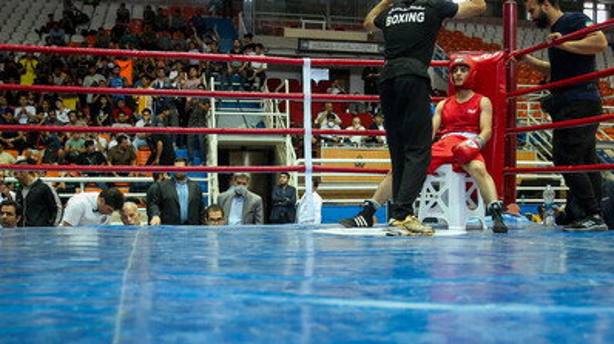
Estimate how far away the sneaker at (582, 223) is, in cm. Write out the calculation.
Edge pixels: (562, 227), (607, 225)
True span across the line of sight ≈ 20.8 cm
Span in the image = √((607 − 562)² + (227 − 225)²) = 45 px
Focal length ≈ 680 px
Distance = focal length × true span / span in the image = 680 × 20.8 / 45 = 314.3 cm
